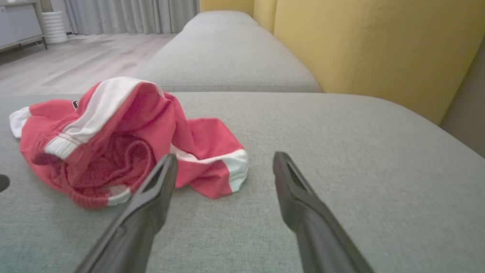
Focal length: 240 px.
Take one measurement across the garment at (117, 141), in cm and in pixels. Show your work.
Actual size ≈ 22.0 cm
Edge pixels: (20, 150), (230, 132)
Apparent size = √((230 - 20)² + (150 - 132)²) = 211 px
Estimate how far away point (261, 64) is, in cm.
70.0
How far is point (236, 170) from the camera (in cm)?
22.8
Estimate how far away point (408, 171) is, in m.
0.263
